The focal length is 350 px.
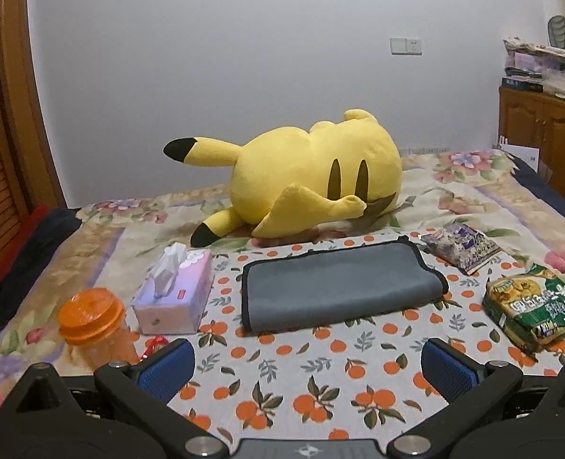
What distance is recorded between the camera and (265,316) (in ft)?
1.503

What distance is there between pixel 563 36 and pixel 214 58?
193.3 centimetres

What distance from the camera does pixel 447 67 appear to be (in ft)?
5.208

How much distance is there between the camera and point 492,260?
1.788ft

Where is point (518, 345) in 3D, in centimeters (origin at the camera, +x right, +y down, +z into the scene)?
(30.1, 14.5, 36.1)

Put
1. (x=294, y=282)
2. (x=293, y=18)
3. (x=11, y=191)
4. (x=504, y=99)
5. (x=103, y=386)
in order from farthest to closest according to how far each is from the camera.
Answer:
(x=504, y=99), (x=293, y=18), (x=11, y=191), (x=294, y=282), (x=103, y=386)

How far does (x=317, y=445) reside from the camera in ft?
0.188

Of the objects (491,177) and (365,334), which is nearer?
(365,334)

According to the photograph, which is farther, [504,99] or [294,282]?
[504,99]

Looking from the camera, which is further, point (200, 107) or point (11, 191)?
point (200, 107)

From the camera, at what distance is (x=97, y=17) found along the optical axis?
4.521 feet

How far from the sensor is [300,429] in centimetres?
31.6

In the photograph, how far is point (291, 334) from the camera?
0.454m

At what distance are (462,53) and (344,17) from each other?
2.192 feet

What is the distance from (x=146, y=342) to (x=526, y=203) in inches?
36.12

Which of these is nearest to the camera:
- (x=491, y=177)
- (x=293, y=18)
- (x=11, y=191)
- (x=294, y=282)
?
(x=294, y=282)

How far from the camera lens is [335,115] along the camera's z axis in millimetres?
1703

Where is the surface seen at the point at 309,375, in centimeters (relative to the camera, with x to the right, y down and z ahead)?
(2.9, 16.9, 38.5)

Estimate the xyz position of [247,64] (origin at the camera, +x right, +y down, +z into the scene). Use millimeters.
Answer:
(-180, -800, 1572)

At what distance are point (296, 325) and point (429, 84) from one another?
165.6 centimetres

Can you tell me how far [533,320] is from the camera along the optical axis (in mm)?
347

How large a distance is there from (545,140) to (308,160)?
54.55 inches

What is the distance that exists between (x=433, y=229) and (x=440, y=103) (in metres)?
1.331
